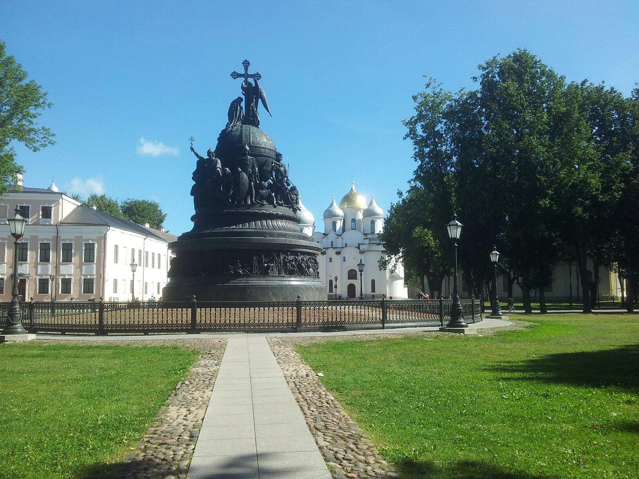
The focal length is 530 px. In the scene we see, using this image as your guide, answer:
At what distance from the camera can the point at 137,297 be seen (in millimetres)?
57031

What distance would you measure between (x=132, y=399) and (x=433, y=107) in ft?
111

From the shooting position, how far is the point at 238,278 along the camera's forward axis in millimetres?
25422

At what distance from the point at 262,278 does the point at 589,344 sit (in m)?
14.7

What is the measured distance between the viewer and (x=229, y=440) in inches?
216

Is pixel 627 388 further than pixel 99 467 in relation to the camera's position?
Yes

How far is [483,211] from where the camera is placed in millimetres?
35062

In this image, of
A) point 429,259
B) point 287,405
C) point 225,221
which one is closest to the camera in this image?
point 287,405

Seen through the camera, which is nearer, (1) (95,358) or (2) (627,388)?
(2) (627,388)

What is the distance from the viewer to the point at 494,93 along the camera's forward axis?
1380 inches

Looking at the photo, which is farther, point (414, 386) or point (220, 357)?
point (220, 357)

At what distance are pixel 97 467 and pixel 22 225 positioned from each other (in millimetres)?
15740

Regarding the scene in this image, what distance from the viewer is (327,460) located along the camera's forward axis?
198 inches

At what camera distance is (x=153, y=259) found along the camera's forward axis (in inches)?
2496

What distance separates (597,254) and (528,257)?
9510mm

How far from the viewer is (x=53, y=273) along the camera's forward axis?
165 feet

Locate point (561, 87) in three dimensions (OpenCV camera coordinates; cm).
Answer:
(1666, -1047, 3666)

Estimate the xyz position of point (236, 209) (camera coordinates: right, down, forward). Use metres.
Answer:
(-4.36, -1.58, 28.02)

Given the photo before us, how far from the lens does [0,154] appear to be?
28.1m

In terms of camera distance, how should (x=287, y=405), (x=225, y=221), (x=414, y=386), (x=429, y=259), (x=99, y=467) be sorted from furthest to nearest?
(x=429, y=259) > (x=225, y=221) > (x=414, y=386) > (x=287, y=405) > (x=99, y=467)

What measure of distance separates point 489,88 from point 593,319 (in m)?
16.3

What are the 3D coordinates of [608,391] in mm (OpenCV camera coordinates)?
(4391, 2311, 8094)

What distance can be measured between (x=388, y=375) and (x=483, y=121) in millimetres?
29931
